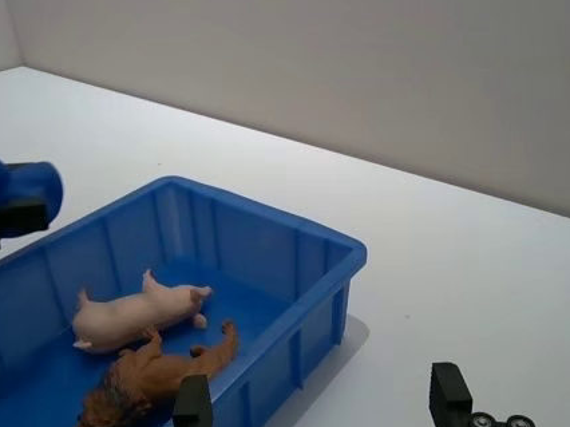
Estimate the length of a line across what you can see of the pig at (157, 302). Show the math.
Physical size ~ 9.1 cm
Endpoints: (73, 324), (210, 289)
Size in pixels = sqrt((210 - 73)**2 + (324 - 289)**2) = 141 px
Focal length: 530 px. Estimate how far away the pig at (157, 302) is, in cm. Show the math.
Distance from the camera = focal length * physical size / size in pixels = 530 * 9.1 / 141 = 34.2 cm
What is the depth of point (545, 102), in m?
0.483
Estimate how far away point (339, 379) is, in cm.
33.6
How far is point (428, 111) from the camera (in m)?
0.548
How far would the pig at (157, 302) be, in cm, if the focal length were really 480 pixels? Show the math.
Distance from the camera = focal length * physical size / size in pixels = 480 * 9.1 / 141 = 31.0 cm
